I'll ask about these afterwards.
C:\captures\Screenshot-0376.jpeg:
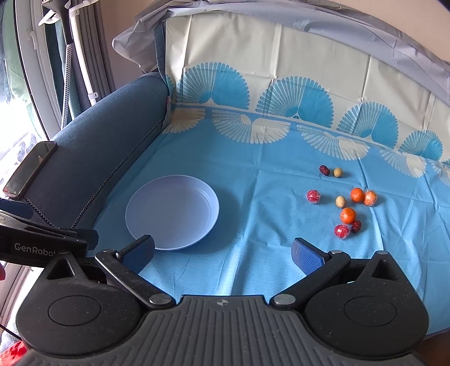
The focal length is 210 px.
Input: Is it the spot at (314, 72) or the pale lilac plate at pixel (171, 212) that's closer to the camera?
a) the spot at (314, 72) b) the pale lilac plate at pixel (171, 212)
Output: b)
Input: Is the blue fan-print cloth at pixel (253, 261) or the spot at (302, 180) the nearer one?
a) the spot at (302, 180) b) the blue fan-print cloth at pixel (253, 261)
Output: b)
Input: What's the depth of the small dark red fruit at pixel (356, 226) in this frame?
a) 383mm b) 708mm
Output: a)
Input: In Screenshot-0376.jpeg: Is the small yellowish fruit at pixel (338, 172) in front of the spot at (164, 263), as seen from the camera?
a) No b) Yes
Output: a)
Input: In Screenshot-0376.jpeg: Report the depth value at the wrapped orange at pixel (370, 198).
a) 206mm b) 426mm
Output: b)
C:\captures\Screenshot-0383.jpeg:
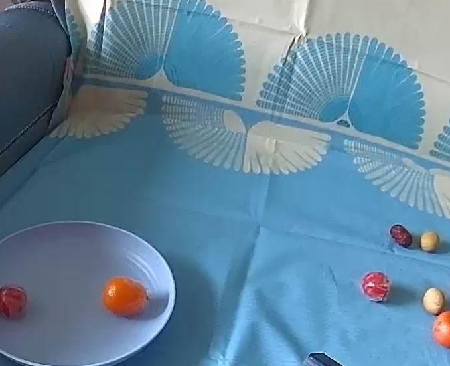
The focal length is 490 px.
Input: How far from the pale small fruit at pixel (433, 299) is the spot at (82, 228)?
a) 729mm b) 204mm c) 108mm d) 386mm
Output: d)
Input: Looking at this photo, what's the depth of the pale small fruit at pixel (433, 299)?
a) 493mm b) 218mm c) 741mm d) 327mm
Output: a)
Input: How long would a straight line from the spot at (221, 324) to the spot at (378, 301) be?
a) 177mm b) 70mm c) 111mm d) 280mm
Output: a)
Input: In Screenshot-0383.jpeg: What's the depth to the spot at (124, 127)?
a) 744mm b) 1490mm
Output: a)
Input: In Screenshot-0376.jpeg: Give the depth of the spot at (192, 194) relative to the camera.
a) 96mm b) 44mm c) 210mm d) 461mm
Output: d)
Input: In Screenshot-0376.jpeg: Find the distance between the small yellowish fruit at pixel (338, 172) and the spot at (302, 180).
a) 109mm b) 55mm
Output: a)
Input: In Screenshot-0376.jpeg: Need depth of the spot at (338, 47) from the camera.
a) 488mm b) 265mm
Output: a)
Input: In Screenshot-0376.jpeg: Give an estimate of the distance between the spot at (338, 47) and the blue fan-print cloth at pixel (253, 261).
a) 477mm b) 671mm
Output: b)
